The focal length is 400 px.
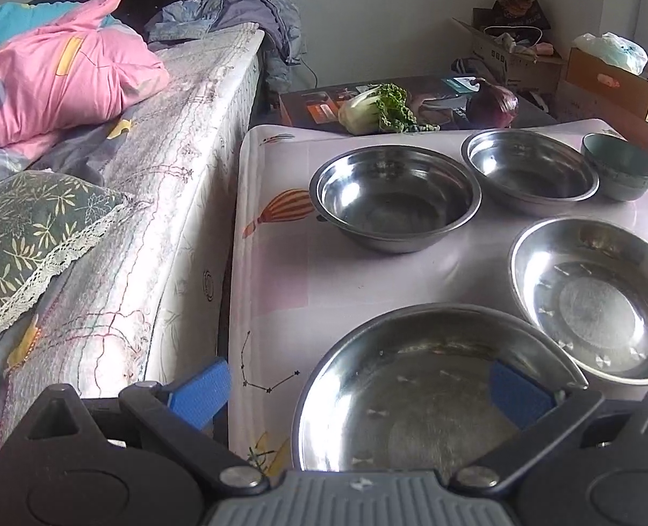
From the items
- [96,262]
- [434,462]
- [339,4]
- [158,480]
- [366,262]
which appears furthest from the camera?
[339,4]

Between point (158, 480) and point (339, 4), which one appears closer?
point (158, 480)

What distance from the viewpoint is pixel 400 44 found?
1710 mm

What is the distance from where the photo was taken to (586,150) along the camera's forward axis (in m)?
0.41

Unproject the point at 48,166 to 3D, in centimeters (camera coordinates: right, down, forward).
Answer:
(-47.1, -16.2, 54.7)

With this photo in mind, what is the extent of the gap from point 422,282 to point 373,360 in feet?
0.35

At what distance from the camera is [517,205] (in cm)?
38.5

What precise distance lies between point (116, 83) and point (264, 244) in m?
0.49

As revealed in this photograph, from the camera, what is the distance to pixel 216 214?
64.9 centimetres

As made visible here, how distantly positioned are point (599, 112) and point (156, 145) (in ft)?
3.85

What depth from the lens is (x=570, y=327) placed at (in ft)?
0.96

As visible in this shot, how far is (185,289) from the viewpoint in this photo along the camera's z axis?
0.46m

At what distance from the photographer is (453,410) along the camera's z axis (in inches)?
10.14

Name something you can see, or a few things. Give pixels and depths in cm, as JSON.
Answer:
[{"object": "steel plate", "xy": [425, 384], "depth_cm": 27.2}]

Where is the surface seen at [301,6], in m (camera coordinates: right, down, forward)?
(-0.126, -1.166, 1.555)

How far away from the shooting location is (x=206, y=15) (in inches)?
48.25

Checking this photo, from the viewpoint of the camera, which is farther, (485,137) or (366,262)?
(485,137)

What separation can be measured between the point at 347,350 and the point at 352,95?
0.70m
